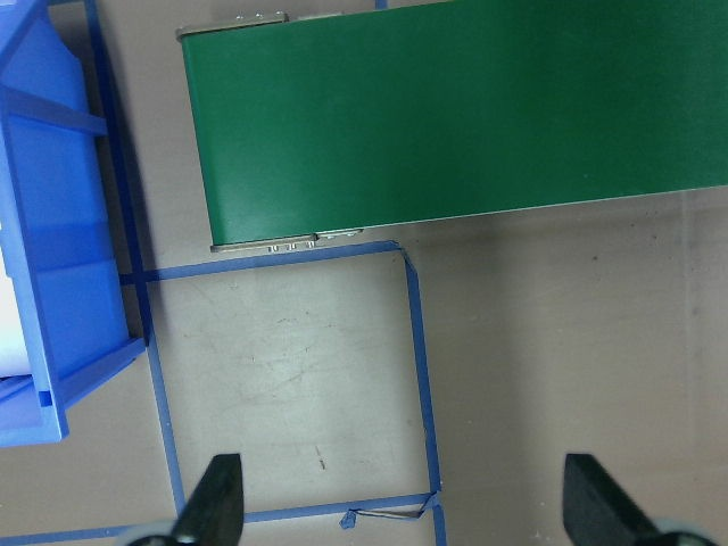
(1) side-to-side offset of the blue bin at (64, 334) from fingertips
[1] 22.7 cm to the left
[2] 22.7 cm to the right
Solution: 1
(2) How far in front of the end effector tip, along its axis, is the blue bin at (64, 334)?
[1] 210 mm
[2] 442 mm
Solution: 1
